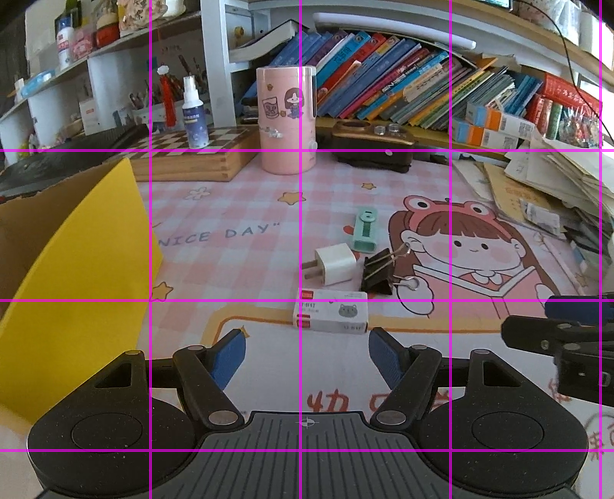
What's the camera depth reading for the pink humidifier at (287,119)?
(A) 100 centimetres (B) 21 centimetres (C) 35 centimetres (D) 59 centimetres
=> C
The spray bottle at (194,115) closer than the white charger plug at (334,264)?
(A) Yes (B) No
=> B
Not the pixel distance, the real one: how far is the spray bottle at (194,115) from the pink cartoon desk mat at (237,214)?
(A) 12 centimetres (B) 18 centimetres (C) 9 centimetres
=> B
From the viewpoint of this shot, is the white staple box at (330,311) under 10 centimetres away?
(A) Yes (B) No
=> B
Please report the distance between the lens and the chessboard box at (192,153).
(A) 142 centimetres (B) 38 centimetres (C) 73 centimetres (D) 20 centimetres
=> B
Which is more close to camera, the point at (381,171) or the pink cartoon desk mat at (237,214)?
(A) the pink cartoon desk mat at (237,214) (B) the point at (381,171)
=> A
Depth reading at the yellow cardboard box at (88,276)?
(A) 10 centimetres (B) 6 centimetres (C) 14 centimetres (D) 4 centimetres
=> C
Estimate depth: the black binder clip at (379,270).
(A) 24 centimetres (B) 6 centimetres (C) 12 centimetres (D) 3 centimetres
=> A
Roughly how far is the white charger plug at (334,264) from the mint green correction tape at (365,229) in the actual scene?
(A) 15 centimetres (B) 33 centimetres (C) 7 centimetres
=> C
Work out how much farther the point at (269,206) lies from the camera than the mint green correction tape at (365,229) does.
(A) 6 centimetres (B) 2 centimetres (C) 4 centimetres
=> A
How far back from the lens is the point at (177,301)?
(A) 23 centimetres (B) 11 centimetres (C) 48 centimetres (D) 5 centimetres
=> A
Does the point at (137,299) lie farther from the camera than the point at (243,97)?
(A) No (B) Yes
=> A
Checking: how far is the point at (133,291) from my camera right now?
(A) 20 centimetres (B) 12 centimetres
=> A
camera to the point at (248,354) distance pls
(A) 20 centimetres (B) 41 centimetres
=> A
